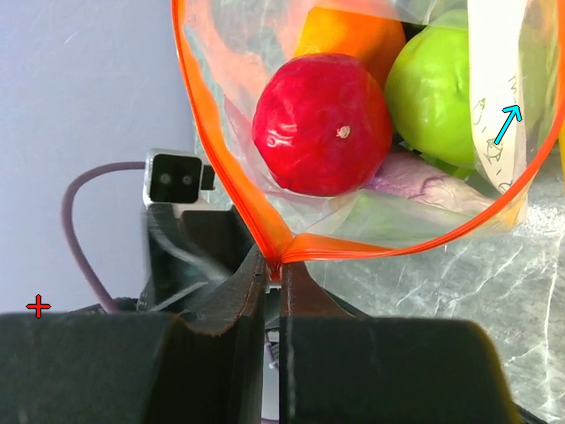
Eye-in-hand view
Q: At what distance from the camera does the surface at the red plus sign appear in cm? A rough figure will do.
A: Approximately 59 centimetres.
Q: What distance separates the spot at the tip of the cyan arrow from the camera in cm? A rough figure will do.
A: I'd estimate 15 centimetres.
